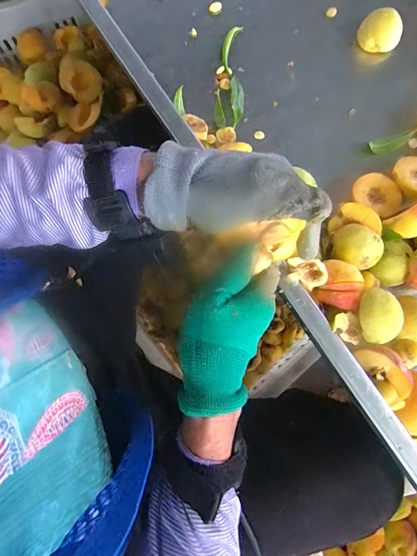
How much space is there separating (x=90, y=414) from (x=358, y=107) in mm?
476

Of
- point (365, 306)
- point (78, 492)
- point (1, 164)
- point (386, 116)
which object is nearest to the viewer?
point (78, 492)

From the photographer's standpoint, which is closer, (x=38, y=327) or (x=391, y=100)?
(x=38, y=327)

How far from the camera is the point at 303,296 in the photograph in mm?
332

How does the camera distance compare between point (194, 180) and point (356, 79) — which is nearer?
point (194, 180)

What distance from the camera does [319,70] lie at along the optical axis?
44.3 cm

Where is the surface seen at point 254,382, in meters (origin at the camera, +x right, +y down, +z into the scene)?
(0.077, 0.172, 0.567)

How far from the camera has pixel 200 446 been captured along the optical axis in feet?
0.773

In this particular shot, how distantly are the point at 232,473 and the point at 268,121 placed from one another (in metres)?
0.398

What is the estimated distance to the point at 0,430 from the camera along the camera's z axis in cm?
19.4

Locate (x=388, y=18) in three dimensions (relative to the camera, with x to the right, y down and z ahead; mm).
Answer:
(245, -354, 426)

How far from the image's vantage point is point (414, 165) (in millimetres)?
389

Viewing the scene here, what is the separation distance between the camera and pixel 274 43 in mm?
445

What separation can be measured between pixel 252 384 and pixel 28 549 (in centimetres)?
42.1

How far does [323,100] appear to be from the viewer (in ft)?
1.432

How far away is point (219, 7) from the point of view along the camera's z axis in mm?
457

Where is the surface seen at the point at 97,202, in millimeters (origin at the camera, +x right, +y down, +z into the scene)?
(-85, -58, 253)

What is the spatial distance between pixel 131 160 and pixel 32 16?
2.045 ft

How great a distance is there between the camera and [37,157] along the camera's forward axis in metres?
0.242

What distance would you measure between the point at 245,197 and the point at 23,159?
165mm

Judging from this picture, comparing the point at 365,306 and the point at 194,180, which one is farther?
the point at 365,306

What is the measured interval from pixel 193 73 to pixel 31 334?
15.34 inches

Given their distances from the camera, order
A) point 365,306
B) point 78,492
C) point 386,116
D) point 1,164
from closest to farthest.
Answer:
point 78,492
point 1,164
point 365,306
point 386,116
